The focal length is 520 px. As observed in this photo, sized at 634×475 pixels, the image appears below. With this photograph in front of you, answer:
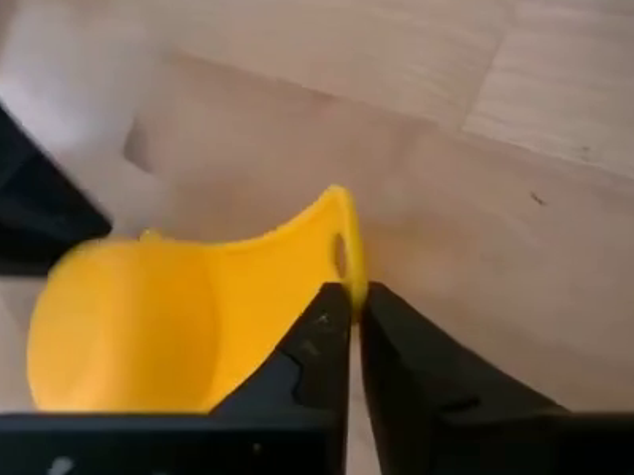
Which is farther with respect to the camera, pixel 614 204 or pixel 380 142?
pixel 380 142

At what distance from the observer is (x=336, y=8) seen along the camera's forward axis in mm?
139

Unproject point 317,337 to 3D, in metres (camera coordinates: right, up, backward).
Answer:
(0.000, -0.015, -0.079)

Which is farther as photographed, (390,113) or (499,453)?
(390,113)

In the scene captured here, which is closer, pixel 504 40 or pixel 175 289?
pixel 504 40

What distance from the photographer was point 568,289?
0.093 m

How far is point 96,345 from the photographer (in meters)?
0.129

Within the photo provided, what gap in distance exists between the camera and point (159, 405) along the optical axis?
0.127m

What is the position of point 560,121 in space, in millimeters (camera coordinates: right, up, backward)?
(47, 22, -99)

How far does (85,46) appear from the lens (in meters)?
0.226

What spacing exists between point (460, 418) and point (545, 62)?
0.253 feet

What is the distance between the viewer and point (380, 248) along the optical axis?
0.384ft

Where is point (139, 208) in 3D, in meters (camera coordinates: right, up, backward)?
(-0.062, 0.010, -0.177)

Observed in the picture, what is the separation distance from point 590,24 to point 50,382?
6.03 inches

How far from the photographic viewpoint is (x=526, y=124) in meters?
0.103

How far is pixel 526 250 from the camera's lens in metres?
0.098

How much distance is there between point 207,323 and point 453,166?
7.5 centimetres

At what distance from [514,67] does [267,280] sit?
0.247ft

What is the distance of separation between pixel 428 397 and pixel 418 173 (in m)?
0.063

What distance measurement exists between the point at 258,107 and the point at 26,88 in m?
0.175

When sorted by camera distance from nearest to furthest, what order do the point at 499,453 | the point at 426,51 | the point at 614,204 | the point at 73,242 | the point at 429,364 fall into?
1. the point at 499,453
2. the point at 429,364
3. the point at 614,204
4. the point at 426,51
5. the point at 73,242

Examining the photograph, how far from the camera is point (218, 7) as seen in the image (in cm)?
17.2

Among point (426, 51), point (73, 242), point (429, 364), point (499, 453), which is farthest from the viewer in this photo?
point (73, 242)
